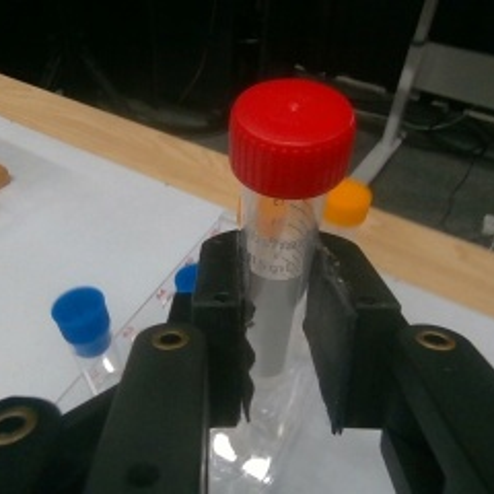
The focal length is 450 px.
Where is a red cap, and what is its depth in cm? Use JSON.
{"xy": [291, 118], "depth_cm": 5.9}
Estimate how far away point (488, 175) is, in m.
1.571
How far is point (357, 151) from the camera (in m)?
1.646
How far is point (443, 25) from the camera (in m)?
1.614
